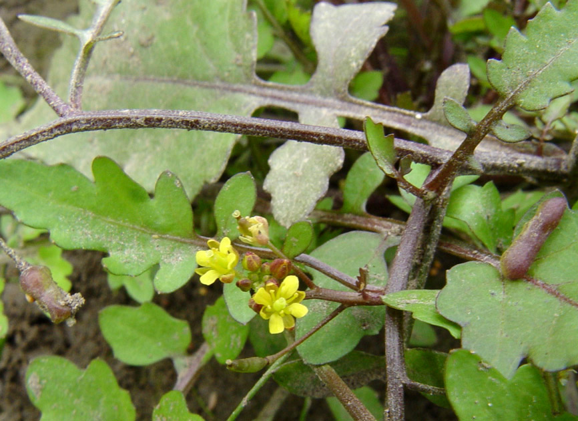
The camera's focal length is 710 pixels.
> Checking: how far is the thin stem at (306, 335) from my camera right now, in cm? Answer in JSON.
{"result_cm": 6.9}
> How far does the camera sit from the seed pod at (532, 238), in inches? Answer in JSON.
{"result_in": 2.7}
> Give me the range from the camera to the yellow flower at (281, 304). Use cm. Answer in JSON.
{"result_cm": 6.3}
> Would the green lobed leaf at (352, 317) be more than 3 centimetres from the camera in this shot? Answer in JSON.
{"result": true}
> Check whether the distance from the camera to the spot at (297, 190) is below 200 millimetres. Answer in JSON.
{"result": true}
